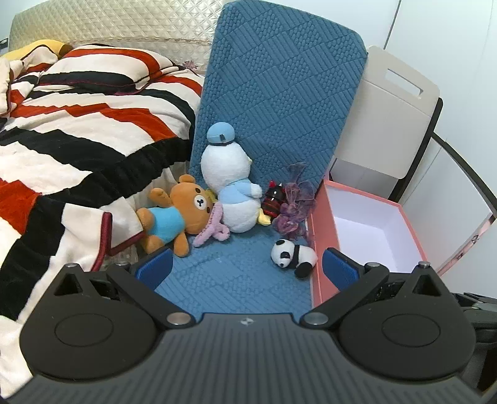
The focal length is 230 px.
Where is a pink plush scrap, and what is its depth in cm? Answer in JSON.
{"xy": [211, 230], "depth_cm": 52.0}
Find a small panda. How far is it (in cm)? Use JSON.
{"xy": [294, 256], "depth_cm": 50.8}
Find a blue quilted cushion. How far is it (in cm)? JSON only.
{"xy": [236, 280], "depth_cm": 47.6}
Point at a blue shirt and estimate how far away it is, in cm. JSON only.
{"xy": [177, 214], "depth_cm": 49.2}
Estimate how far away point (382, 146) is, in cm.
58.5
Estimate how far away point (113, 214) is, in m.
0.350
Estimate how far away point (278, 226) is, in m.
0.593
